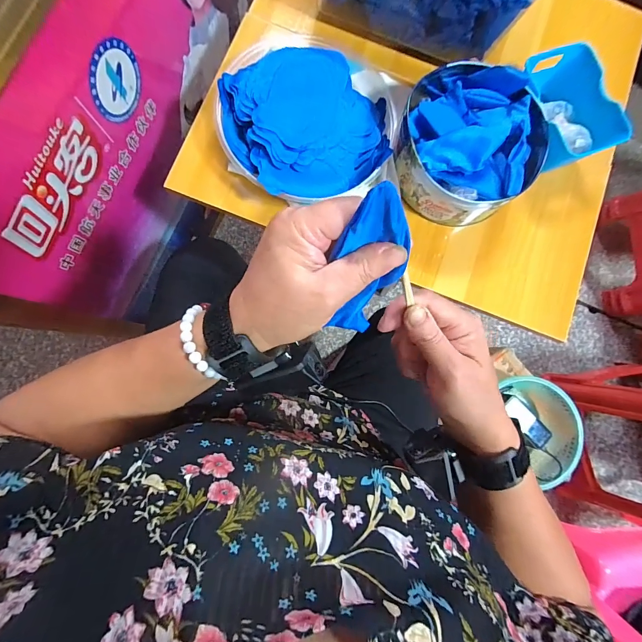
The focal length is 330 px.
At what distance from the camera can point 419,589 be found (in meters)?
0.189

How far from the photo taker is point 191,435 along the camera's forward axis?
8.70 inches

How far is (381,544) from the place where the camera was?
20.6 cm

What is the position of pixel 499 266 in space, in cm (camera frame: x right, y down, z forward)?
(25.8, -7.9, 47.9)

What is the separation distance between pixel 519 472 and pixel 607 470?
0.968 meters

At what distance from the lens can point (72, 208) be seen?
0.430 m

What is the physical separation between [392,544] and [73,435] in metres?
0.223

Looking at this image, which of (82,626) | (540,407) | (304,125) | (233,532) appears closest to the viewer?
(82,626)

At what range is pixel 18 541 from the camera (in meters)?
0.155

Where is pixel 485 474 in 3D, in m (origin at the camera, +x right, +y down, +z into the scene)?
(0.134, 0.126, 0.271)

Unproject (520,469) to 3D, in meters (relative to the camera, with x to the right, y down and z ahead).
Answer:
(0.159, 0.118, 0.264)

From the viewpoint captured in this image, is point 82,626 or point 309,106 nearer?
point 82,626

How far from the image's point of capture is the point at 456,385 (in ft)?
0.773

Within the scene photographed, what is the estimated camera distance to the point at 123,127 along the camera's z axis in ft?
1.497

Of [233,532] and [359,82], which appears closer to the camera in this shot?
[233,532]

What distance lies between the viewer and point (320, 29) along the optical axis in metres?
0.495

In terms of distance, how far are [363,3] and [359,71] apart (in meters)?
0.075

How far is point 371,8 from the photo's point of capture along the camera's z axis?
17.74 inches

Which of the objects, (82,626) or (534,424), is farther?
(534,424)

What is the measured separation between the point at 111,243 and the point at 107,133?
0.161m

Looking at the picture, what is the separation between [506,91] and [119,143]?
52.1cm

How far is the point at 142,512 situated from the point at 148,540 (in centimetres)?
1.7

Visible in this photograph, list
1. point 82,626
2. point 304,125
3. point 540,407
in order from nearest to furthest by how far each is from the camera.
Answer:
point 82,626 < point 304,125 < point 540,407
